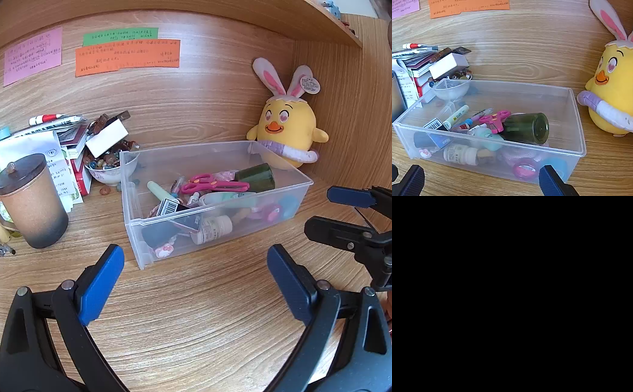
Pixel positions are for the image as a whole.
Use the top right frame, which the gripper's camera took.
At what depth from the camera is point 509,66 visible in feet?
1.354

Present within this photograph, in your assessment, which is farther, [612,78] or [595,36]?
[595,36]

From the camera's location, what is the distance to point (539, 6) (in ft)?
1.093

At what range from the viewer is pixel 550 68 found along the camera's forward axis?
397 mm

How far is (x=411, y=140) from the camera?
0.208 metres

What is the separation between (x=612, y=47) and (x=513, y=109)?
0.761ft

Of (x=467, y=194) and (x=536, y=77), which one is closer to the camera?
(x=467, y=194)

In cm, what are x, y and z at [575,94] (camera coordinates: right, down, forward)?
(16.3, -1.4, 41.3)

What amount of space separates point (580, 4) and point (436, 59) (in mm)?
347

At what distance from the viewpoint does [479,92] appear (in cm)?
33.0

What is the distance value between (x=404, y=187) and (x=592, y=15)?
41.9cm

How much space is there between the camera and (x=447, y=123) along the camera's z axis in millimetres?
250

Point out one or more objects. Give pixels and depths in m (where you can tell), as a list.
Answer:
- yellow plush chick [622, 96]: 0.231 m
- blue tape roll [559, 165]: 0.177 m
- dark green bottle [527, 128]: 0.213 m
- clear plastic bin [576, 123]
- white bottle [461, 153]: 0.202 m
- small barcoded box [433, 124]

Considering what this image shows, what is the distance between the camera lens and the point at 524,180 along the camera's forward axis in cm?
20.7

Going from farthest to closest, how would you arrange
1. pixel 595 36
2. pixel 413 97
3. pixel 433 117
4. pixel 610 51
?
pixel 413 97
pixel 595 36
pixel 433 117
pixel 610 51

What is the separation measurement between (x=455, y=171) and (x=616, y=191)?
0.247 meters

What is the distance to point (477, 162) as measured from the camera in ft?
0.674

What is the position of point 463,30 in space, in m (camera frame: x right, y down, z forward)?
(-0.115, -0.173, 0.387)
